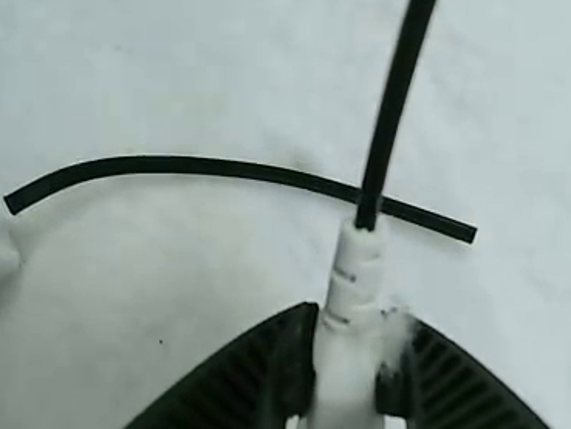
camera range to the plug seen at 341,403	123 millimeters
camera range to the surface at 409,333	125 millimeters
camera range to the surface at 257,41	200 millimeters
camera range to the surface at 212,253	195 millimeters
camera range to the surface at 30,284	206 millimeters
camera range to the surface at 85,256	203 millimeters
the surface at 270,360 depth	118 millimeters
